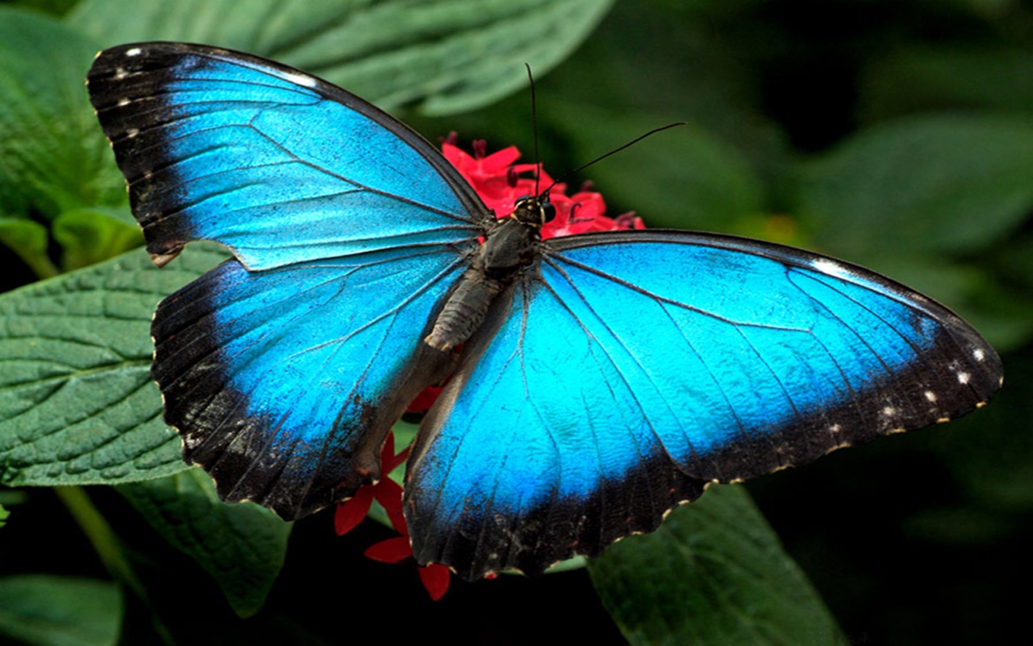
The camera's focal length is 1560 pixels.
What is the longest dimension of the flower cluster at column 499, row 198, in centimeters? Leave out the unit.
5.7
